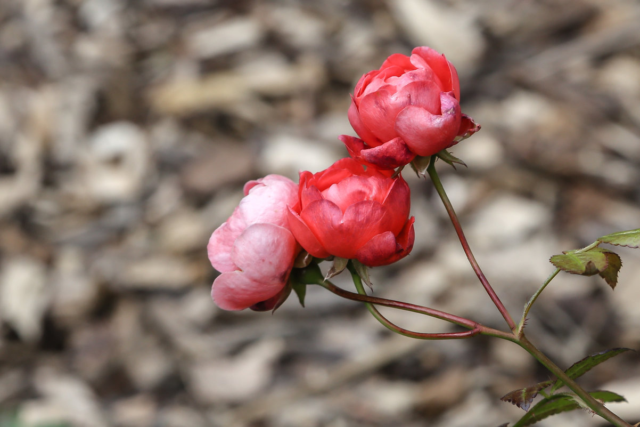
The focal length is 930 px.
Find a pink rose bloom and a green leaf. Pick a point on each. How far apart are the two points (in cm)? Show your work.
Pink rose bloom: at (255, 247), depth ≈ 24.9 cm
Green leaf: at (589, 364), depth ≈ 25.6 cm
Gap across the image ≈ 9.6 cm
Depth gap = 25.6 − 24.9 = 0.7 cm
Distance = √(gap across the image² + depth gap²) = √(9.6² + 0.7²) = 9.6 cm
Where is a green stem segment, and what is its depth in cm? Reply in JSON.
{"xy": [466, 244], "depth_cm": 25.7}
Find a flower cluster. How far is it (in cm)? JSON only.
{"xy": [344, 187], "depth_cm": 25.2}
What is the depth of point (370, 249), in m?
0.247
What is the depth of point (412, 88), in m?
0.251
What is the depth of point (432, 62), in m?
0.261
